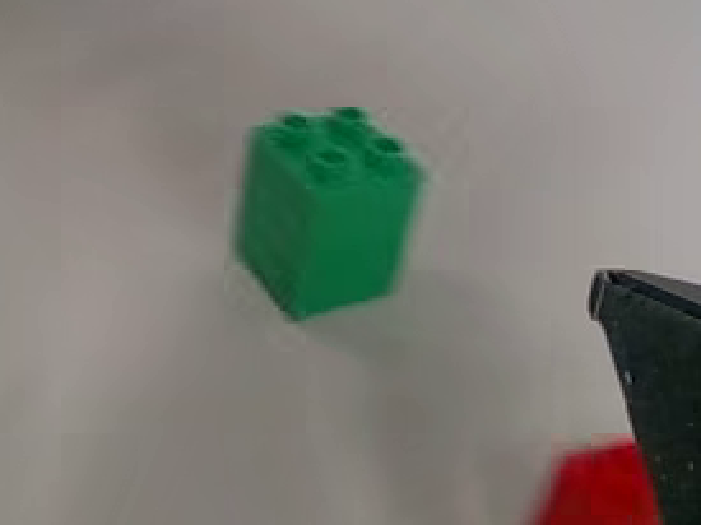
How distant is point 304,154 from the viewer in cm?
23.4

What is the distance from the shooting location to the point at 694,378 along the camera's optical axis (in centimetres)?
9.0

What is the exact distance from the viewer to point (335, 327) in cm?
24.4

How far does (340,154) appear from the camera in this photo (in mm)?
230

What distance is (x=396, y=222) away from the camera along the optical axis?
0.241m

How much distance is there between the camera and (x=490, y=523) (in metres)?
0.202

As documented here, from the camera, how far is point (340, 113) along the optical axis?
0.809 ft

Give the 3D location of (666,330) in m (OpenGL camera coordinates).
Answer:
(0.028, -0.006, -0.095)

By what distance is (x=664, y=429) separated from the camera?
0.315 ft

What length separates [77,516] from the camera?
0.606 ft
